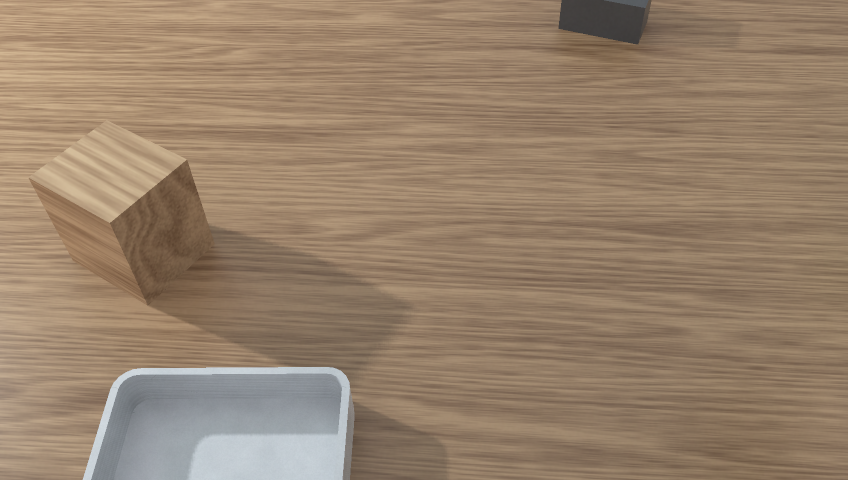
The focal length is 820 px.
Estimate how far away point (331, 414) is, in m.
0.45
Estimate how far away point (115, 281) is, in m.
0.51
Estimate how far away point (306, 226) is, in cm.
55.0
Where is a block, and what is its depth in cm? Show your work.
Pixel: (125, 210)
Opposite edges: (79, 140), (178, 276)
Apparent size = √((178 - 79)² + (276 - 140)²) = 168 px
Physical size ≈ 10.2 cm
Depth = focal length · physical size / apparent size = 820 · 10.2 / 168 = 49.8 cm
